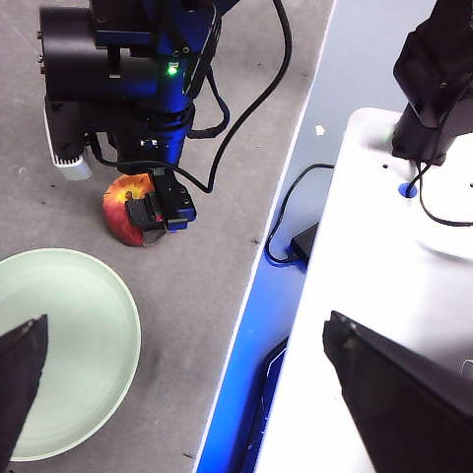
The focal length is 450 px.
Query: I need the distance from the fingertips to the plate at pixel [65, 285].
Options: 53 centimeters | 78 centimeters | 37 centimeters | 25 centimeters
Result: 37 centimeters
